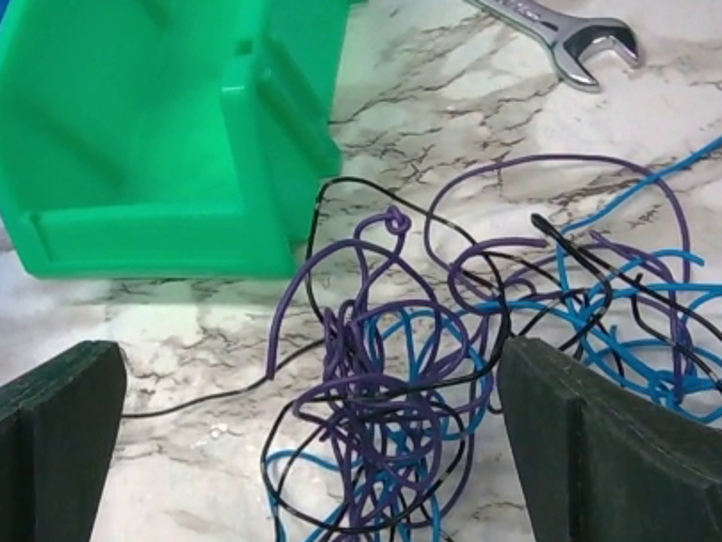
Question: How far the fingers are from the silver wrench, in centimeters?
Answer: About 18.1 centimetres from the silver wrench.

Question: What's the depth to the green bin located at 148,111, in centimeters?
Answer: Close to 33.2 centimetres.

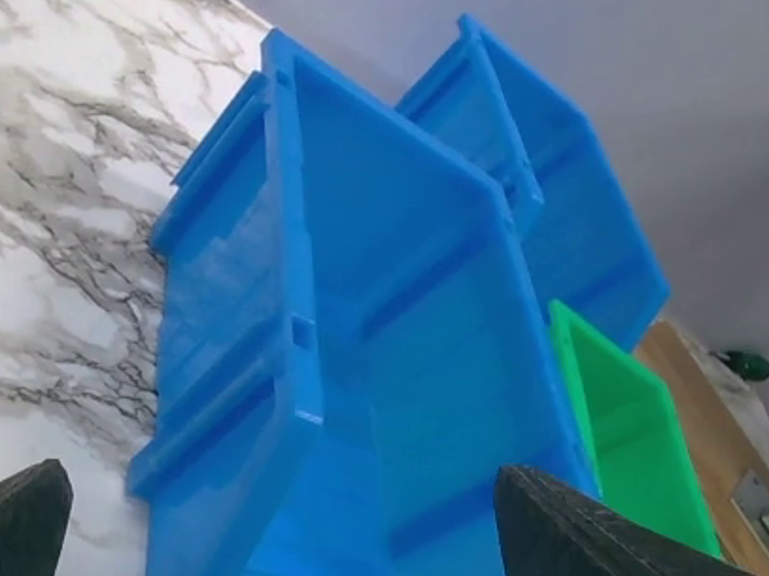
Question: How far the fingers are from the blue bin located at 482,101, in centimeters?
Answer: About 41.9 centimetres from the blue bin located at 482,101.

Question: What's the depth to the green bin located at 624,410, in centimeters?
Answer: Close to 50.8 centimetres.

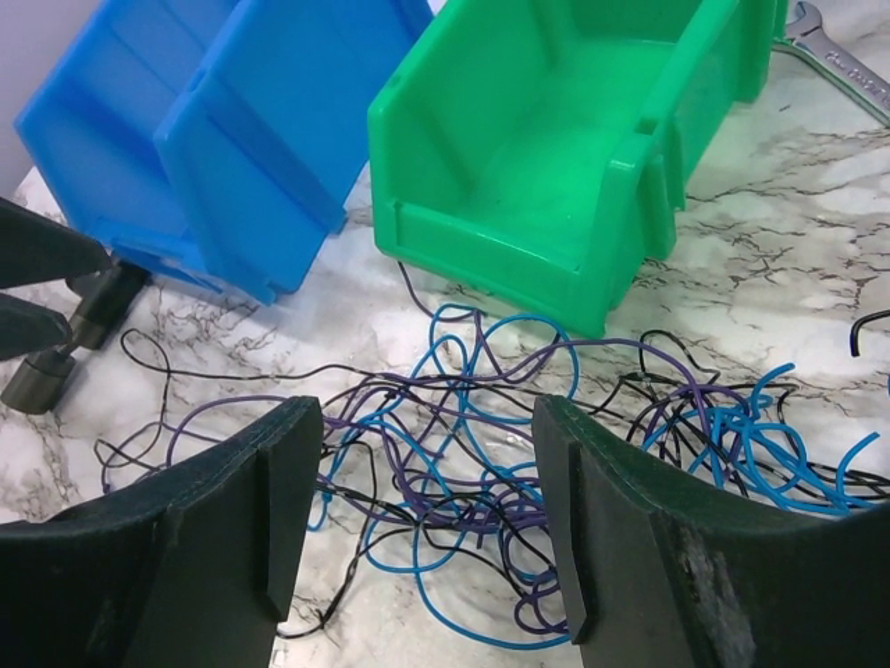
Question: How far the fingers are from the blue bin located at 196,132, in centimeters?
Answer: About 17.1 centimetres from the blue bin located at 196,132.

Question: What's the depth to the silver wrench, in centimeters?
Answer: Close to 24.7 centimetres.

